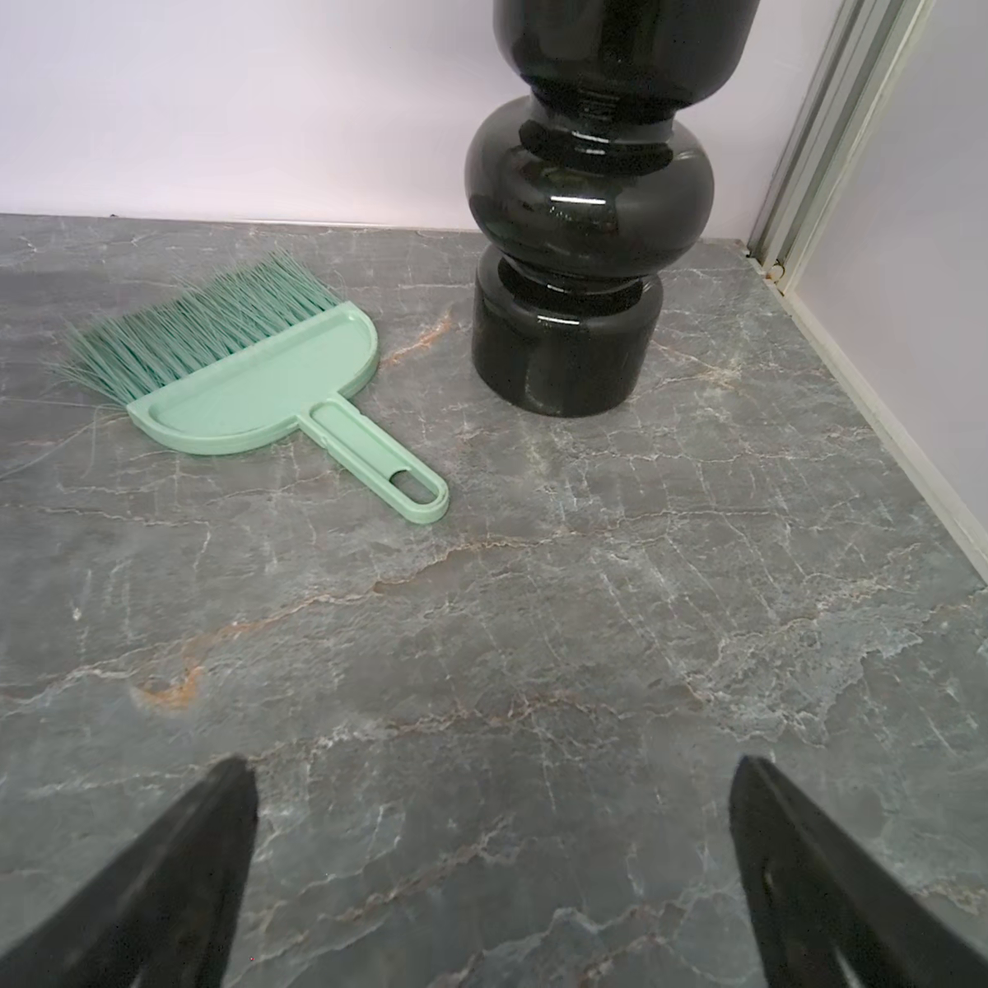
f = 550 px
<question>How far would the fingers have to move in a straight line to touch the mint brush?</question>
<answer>216 millimetres</answer>
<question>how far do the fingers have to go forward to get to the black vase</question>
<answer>163 millimetres</answer>
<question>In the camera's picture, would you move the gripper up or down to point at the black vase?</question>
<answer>up</answer>
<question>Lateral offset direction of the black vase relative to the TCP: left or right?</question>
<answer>right</answer>
